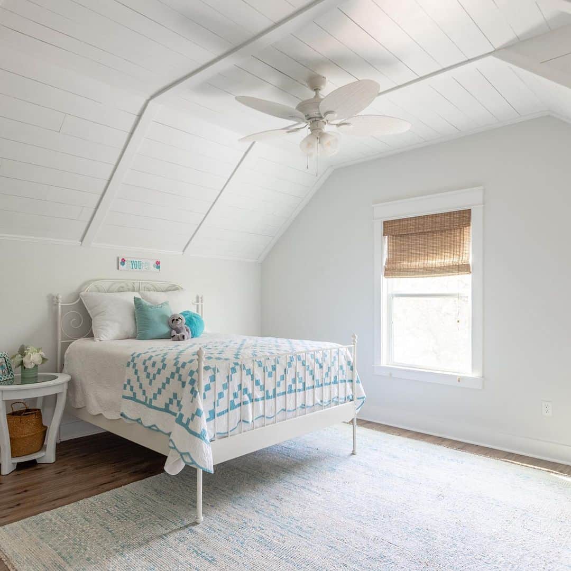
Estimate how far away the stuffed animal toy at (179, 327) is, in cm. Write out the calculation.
Endpoints: (179, 313), (179, 340)
Actual size ≈ 21.7 cm
Size in the image = 340 - 313 = 27 px
Focal length ≈ 460 px
Depth = focal length * actual size / size in the image = 460 * 21.7 / 27 = 369.7 cm
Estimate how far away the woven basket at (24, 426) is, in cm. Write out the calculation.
Endpoints: (22, 402), (22, 456)
Actual size ≈ 36.2 cm
Size in the image = 456 - 402 = 54 px
Depth = focal length * actual size / size in the image = 460 * 36.2 / 54 = 308.4 cm
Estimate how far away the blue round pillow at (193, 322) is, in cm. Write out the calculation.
Endpoints: (186, 310), (199, 337)
Actual size ≈ 24.8 cm
Size in the image = sqrt((199 - 186)^2 + (337 - 310)^2) = 30 px
Depth = focal length * actual size / size in the image = 460 * 24.8 / 30 = 380.3 cm
